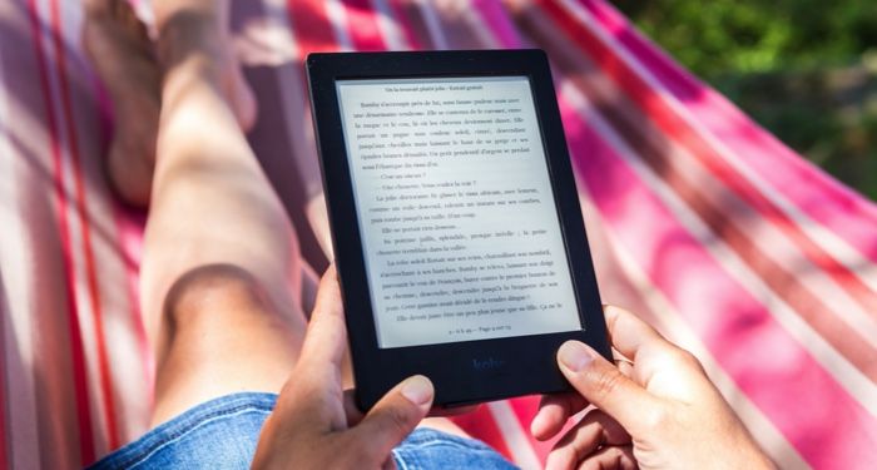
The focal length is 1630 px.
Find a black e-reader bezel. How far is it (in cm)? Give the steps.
Position in the image: (350, 261)
Endpoints: (400, 53), (492, 399)
Span in pixels = √((492 - 400)² + (399 - 53)²) = 358 px
Real span ≈ 15.6 cm
Distance = focal length · real span / span in pixels = 1630 · 15.6 / 358 = 71.0 cm
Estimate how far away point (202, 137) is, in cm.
99.6
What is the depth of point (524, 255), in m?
0.730
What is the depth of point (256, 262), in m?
0.894
